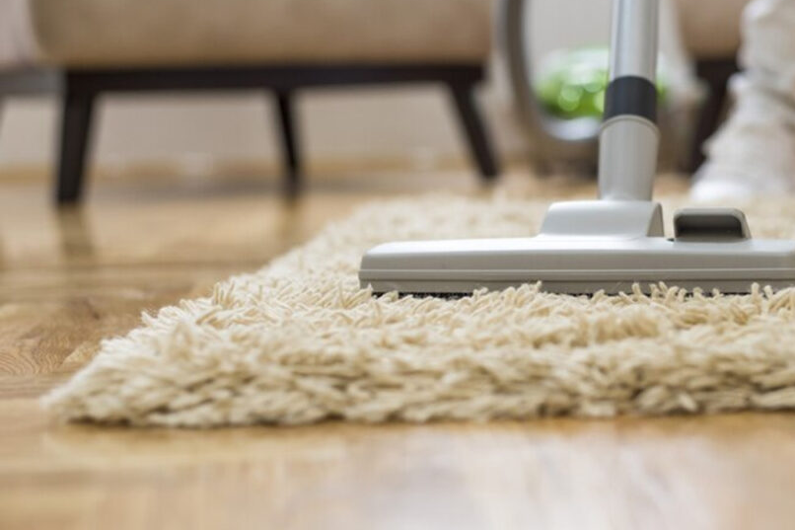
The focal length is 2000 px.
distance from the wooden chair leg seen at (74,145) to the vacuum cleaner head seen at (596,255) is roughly 1.29 metres
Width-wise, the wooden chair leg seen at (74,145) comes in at 0.04 metres.
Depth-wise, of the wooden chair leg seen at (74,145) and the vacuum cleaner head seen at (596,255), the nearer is the vacuum cleaner head.
